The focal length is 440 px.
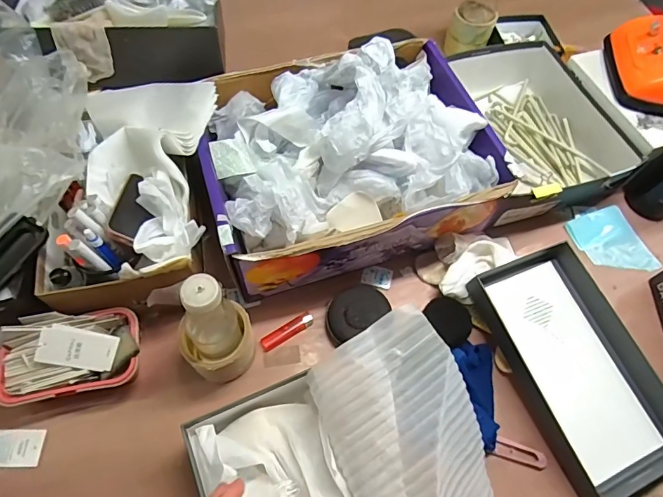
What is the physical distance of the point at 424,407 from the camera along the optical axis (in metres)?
0.480

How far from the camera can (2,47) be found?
593mm

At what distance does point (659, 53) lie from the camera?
2.271 ft

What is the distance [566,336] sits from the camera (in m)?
0.624

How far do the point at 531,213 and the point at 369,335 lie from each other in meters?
0.377

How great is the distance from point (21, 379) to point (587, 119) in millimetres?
946

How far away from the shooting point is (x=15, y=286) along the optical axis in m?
0.537

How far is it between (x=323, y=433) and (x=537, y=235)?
1.562 feet

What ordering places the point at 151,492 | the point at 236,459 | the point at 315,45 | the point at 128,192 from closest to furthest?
the point at 236,459, the point at 151,492, the point at 128,192, the point at 315,45

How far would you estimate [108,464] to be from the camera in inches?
21.72

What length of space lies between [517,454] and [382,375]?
0.743ft

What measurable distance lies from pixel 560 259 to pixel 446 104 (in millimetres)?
287

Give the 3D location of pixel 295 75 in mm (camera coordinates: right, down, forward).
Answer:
(-53, -257, 660)

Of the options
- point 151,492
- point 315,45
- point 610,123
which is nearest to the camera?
point 151,492

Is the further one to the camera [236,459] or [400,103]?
[400,103]

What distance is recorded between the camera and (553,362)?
608mm

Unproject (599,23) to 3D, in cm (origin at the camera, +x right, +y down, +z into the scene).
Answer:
(58.7, -49.3, 97.0)

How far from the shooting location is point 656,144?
68.7 cm

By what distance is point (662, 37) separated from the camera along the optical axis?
0.699m

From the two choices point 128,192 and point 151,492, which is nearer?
point 151,492

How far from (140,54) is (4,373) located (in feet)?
1.544

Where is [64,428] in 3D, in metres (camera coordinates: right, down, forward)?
(-0.338, 0.227, 0.562)

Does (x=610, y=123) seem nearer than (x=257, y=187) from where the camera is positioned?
No
